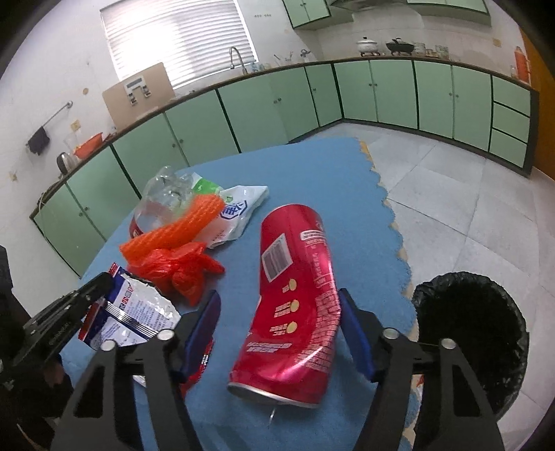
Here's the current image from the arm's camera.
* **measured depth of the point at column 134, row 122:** 1.1 meters
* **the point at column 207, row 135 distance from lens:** 1.4 meters
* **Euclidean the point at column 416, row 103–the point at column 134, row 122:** 2.3 meters
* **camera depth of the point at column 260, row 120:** 1.6 meters
